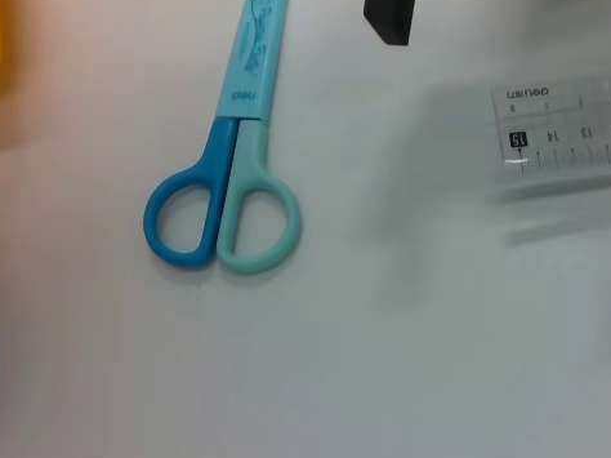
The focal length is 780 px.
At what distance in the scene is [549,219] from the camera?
246 millimetres

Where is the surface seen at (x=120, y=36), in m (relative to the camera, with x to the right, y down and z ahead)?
(-0.072, -0.075, 0.314)

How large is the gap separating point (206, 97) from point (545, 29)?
12.3 cm

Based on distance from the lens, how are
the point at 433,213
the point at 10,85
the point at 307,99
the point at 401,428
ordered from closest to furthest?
the point at 401,428, the point at 433,213, the point at 307,99, the point at 10,85

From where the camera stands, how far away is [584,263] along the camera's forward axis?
0.238 metres

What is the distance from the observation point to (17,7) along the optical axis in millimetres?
332

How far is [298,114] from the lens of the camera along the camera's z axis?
0.925 feet

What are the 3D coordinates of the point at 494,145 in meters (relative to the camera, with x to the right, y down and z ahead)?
(0.063, -0.028, 0.260)

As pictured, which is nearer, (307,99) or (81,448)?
(81,448)

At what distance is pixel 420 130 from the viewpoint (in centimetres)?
26.9

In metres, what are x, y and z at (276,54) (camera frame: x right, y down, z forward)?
(-0.010, -0.063, 0.290)

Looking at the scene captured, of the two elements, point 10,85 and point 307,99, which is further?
point 10,85

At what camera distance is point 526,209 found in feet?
0.817

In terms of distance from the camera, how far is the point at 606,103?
23.7 centimetres

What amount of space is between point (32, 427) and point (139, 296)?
5.4 centimetres

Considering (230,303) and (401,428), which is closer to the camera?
(401,428)

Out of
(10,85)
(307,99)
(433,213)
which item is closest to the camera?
(433,213)

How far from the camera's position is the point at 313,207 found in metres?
0.266

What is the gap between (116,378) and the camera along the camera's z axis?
0.841 feet

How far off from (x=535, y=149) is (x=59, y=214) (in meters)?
0.166

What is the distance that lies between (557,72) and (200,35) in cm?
13.3

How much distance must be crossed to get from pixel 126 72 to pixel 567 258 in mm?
177

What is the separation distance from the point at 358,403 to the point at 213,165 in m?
0.095
